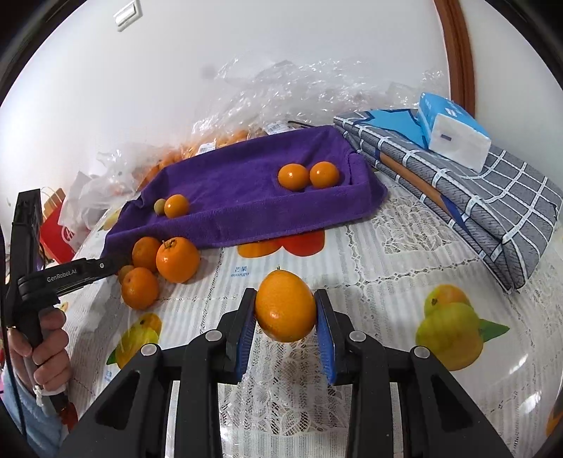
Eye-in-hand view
Would you say point (147, 288) is behind point (284, 101), depth-wise, from the camera's view?

no

Say the depth of point (323, 376). Round it.

0.11 m

Out of point (295, 304) and point (382, 116), which one is the farther away?

point (382, 116)

Please tell me the depth of point (379, 235) as seen from the camera. Round it.

0.18 m

Give me the depth of point (207, 404). Round it.

0.04 m

